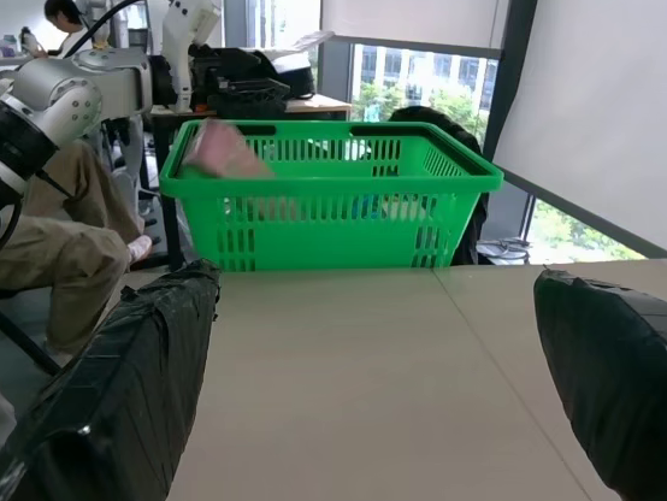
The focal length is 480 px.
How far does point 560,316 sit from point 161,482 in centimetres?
7.6

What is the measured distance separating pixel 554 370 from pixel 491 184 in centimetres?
51.5

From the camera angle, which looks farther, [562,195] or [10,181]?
[562,195]

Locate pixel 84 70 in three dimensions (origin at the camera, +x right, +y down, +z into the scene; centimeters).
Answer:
(-21.6, -15.6, 40.5)

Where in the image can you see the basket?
(334, 196)

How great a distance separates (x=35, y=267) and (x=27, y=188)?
0.700 m

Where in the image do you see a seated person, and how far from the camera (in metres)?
(55, 236), 1.000 metres

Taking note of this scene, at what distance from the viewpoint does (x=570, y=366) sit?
0.287ft

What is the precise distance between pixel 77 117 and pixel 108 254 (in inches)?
29.43

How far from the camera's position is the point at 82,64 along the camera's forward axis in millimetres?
415

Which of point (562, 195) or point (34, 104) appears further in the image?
point (562, 195)

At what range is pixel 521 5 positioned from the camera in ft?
3.702

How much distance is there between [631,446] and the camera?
7.1 centimetres

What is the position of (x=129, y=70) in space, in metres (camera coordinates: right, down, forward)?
(-0.190, -0.168, 0.436)

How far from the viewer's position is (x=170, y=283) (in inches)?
3.40

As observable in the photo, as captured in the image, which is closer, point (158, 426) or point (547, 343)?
point (158, 426)

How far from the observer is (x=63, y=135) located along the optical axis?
0.395 meters

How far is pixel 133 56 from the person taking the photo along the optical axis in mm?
463

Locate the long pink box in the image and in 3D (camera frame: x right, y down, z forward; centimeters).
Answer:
(225, 154), at (-13.4, -11.9, 58.9)

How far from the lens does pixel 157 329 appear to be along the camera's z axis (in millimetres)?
71
